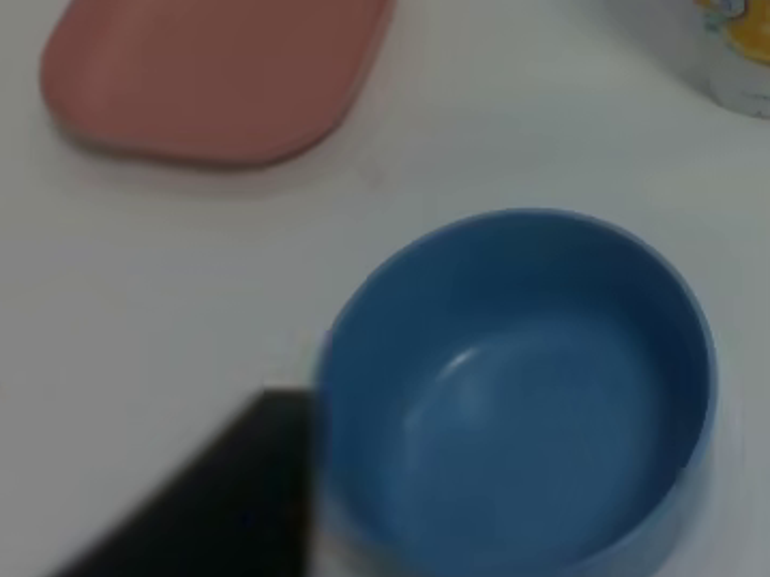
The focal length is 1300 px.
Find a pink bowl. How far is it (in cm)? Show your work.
Pixel: (217, 41)
Edges: (68, 9), (377, 40)
Size in pixels = sqrt((377 - 68)^2 + (40 - 9)^2) = 311 px
Real size: about 12.9 cm
Depth = focal length * real size / size in pixels = 1300 * 12.9 / 311 = 53.9 cm
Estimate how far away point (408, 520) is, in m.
0.387
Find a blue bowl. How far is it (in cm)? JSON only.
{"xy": [517, 374], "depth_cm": 41.0}
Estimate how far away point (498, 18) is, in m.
0.516
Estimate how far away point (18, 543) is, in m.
0.409
